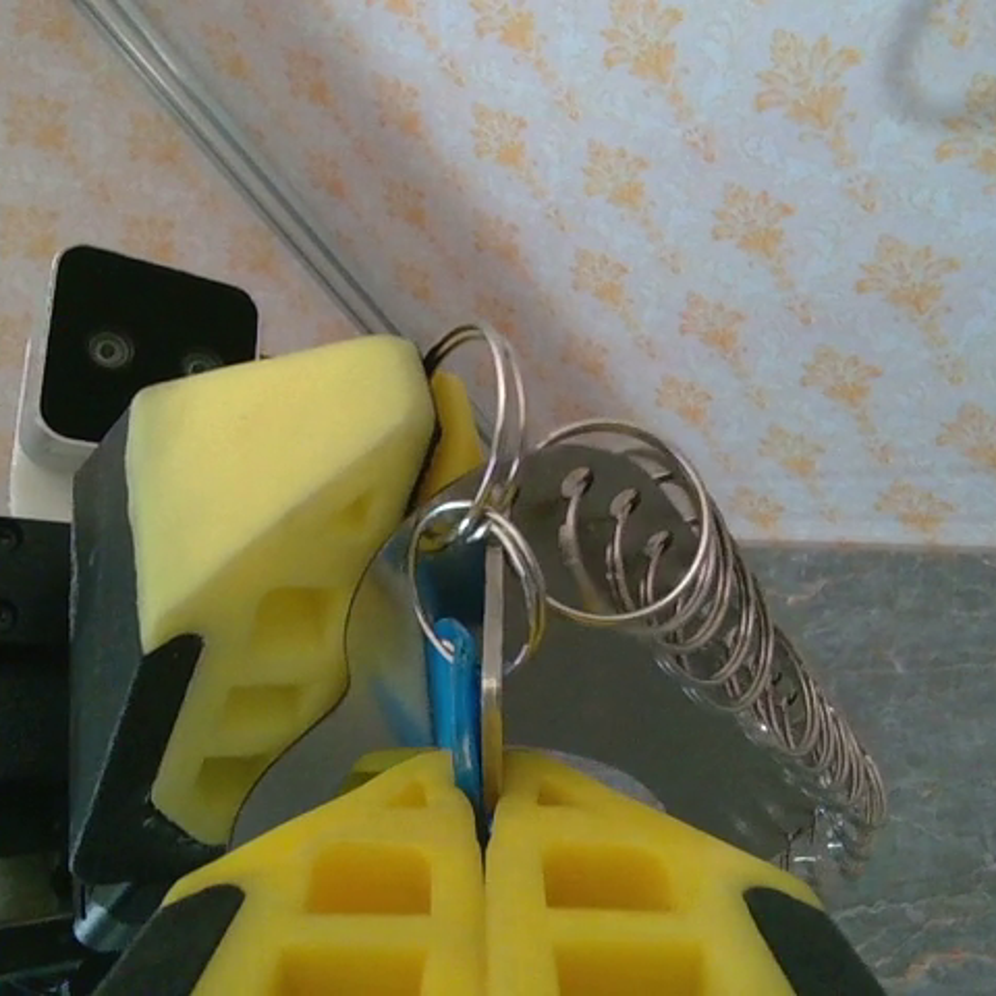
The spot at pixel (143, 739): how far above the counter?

42.3 cm

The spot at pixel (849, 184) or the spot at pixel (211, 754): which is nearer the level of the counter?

the spot at pixel (849, 184)

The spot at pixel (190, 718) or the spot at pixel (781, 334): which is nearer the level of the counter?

the spot at pixel (781, 334)

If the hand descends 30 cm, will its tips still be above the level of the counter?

yes

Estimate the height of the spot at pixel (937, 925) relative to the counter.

0.0 cm

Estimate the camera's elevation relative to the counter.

45.2 cm

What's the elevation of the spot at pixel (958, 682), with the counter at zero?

0.0 cm

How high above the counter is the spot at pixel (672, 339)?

21.5 cm

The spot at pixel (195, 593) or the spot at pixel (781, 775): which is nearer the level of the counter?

the spot at pixel (781, 775)

